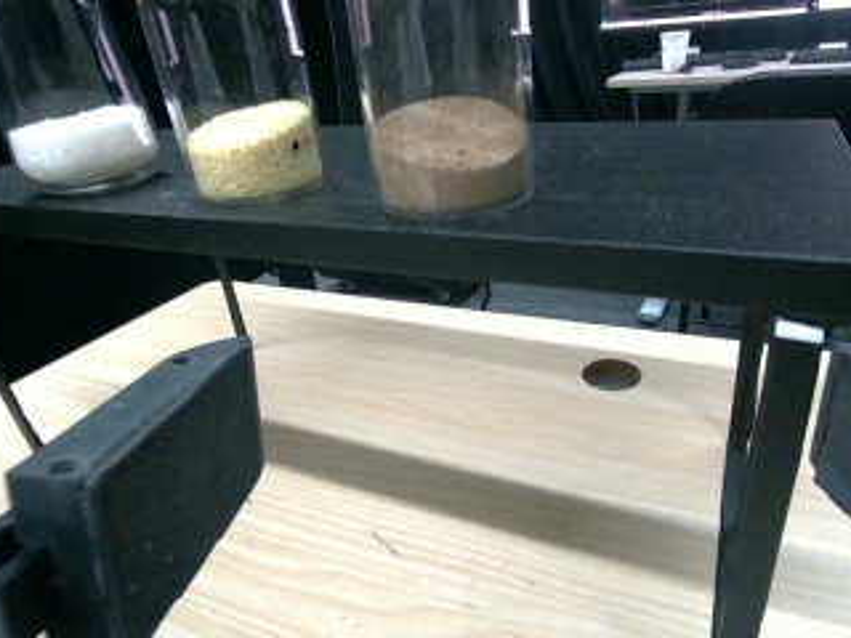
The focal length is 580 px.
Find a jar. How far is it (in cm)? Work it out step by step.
Location: (224, 43)
Edges: (169, 107), (307, 79)
Apparent size = √((307 − 169)² + (107 − 79)²) = 141 px
Physical size ≈ 5.4 cm
Distance from the camera = focal length × physical size ÷ apparent size = 580 × 5.4 ÷ 141 = 22.2 cm
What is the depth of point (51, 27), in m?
0.252
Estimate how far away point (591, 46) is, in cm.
207.4
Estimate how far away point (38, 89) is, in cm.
25.6
